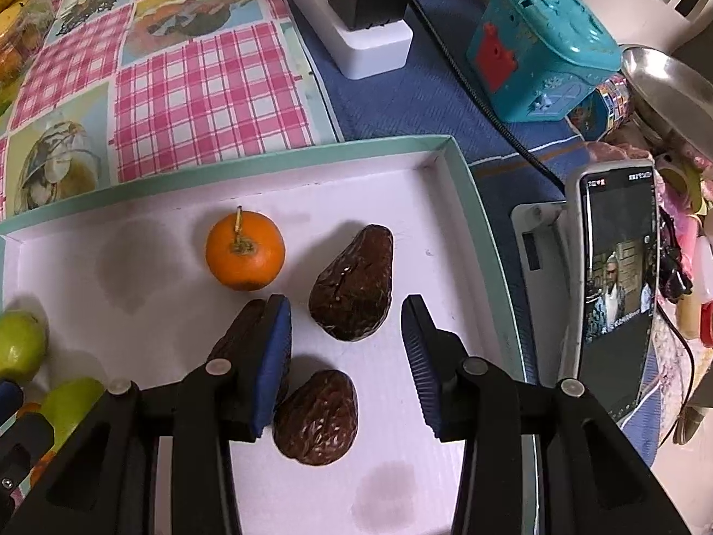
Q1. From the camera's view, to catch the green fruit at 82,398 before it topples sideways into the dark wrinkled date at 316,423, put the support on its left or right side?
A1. right

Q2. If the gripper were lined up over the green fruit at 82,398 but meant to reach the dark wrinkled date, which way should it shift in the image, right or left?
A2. right

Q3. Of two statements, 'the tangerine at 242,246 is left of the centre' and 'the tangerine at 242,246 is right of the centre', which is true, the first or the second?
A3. the first

